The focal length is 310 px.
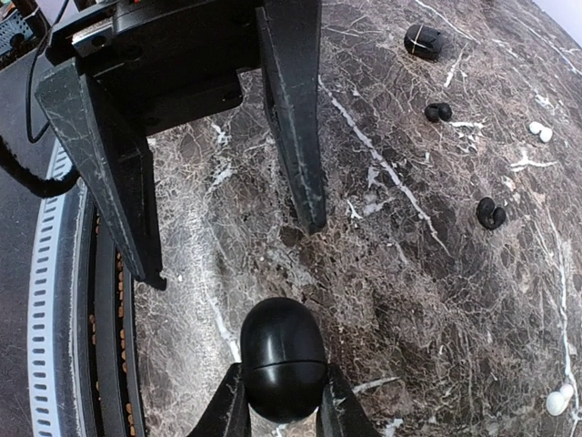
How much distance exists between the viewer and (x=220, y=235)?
0.234 meters

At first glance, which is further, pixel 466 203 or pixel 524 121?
pixel 524 121

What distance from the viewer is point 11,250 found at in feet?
0.809

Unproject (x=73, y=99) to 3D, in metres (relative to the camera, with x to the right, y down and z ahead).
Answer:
(-0.068, -0.039, 0.081)

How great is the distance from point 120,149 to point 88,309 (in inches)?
7.27

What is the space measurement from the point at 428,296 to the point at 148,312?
20.5 cm

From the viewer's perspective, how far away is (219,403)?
0.068m

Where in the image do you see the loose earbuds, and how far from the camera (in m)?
(490,214), 0.211 m

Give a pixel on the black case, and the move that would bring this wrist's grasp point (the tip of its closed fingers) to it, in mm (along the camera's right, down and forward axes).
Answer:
(283, 360), offset (0, -15, -17)

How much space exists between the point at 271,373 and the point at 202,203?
0.190 metres

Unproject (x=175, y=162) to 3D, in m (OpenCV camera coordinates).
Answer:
(-0.097, -0.051, 0.268)

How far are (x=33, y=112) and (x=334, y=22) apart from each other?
1.467 ft

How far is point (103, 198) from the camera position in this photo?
8.8 centimetres

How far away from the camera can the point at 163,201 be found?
25.1 centimetres

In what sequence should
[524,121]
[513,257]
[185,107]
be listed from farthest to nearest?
[524,121] > [513,257] > [185,107]

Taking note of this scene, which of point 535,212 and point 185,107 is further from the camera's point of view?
point 535,212

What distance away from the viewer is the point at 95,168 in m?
0.086

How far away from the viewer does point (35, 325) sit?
212 millimetres

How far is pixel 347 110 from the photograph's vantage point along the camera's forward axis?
27.3 centimetres
